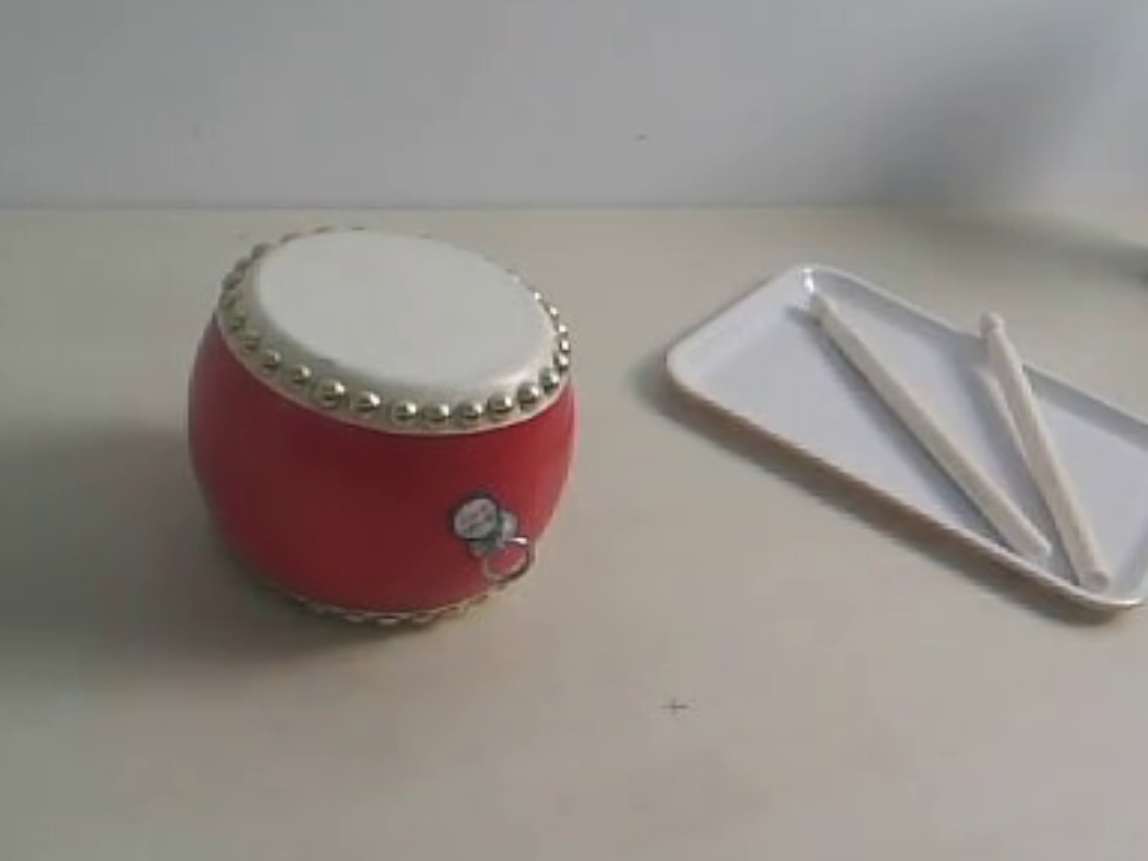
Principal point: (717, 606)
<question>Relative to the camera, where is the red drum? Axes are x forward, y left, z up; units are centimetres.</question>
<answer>(46.8, 10.5, 6.0)</answer>
